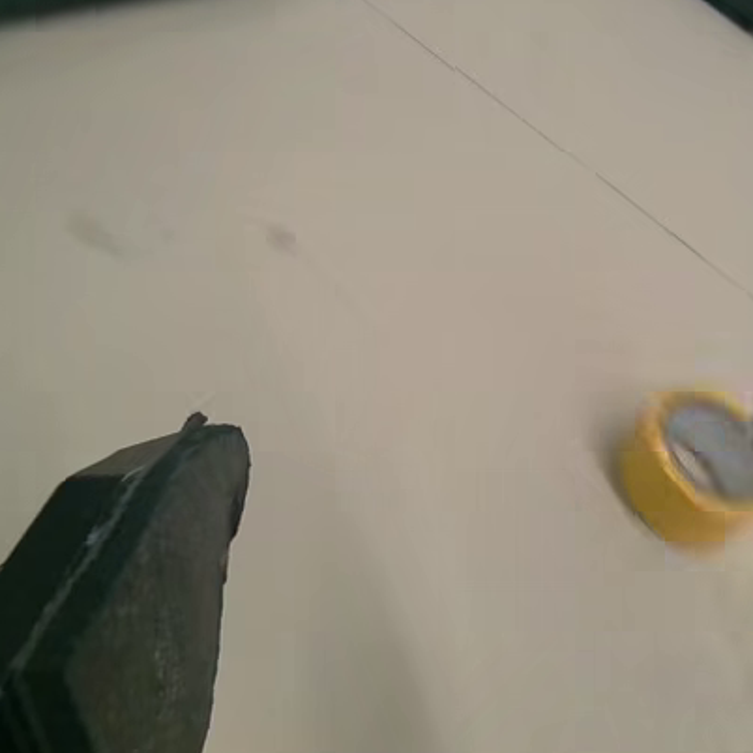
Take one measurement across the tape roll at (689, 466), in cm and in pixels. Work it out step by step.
Actual size ≈ 4.3 cm
Edges: (673, 392), (707, 544)
Size in pixels = √((707 - 673)² + (544 - 392)²) = 156 px
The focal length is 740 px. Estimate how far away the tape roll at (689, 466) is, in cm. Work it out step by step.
Distance from the camera = focal length × actual size / size in pixels = 740 × 4.3 / 156 = 20.4 cm
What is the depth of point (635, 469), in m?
0.20
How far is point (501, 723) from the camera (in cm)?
15.0
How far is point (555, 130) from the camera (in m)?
0.33
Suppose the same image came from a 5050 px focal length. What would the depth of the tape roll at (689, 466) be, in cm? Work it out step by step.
Distance from the camera = focal length × actual size / size in pixels = 5050 × 4.3 / 156 = 139.2 cm
